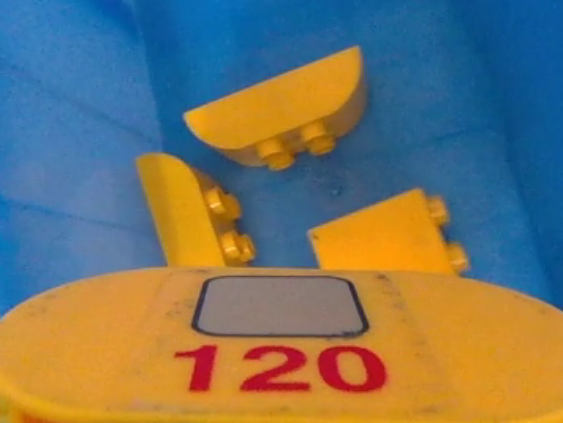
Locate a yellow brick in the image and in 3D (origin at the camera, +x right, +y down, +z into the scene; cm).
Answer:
[386, 238], at (3.3, 0.8, 19.4)

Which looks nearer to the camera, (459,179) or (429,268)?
(429,268)

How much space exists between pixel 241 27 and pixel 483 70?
95 mm

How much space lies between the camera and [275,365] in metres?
0.068

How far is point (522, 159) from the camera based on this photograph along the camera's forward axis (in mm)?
200

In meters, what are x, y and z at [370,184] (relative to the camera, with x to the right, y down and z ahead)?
(0.033, -0.010, 0.228)

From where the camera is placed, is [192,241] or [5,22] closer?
[5,22]

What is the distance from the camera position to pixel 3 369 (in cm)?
6.7

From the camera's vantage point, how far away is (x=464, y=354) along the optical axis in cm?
7.2

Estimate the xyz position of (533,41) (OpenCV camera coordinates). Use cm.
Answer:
(6.4, -4.3, 15.5)

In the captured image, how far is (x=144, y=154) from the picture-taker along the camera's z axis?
227 millimetres

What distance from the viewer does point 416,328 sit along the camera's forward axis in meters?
0.078

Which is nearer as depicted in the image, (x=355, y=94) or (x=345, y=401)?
(x=345, y=401)

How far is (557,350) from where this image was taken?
74 mm

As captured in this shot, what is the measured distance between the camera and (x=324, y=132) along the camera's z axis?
0.685 ft

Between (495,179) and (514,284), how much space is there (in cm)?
3.7

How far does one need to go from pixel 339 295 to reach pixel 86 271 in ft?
0.333
